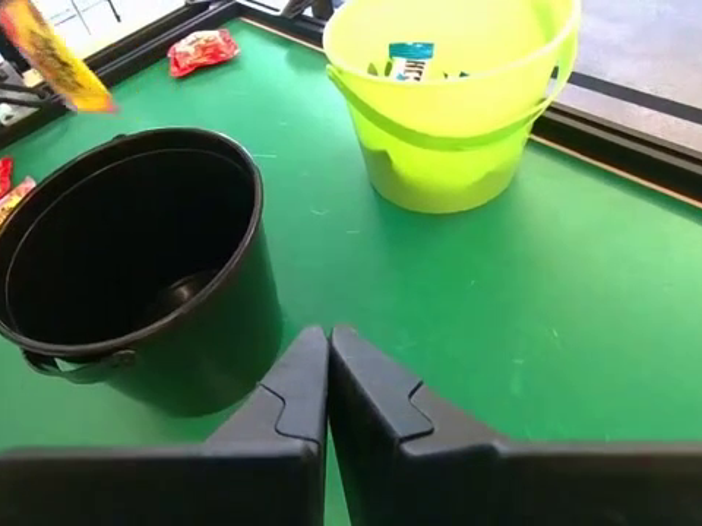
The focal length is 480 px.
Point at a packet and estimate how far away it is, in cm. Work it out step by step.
Location: (206, 48)
Opposite edges: (169, 61), (231, 39)
Span in the image = √((231 - 169)² + (61 - 39)²) = 66 px
True span ≈ 7.9 cm
Distance from the camera = focal length · true span / span in the image = 480 · 7.9 / 66 = 57.5 cm
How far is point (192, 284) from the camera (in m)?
0.344
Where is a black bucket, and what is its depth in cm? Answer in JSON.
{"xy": [127, 291], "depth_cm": 32.5}
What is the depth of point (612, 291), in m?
0.277
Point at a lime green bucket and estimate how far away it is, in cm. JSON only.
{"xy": [443, 126], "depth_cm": 26.7}
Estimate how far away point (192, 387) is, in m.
0.246
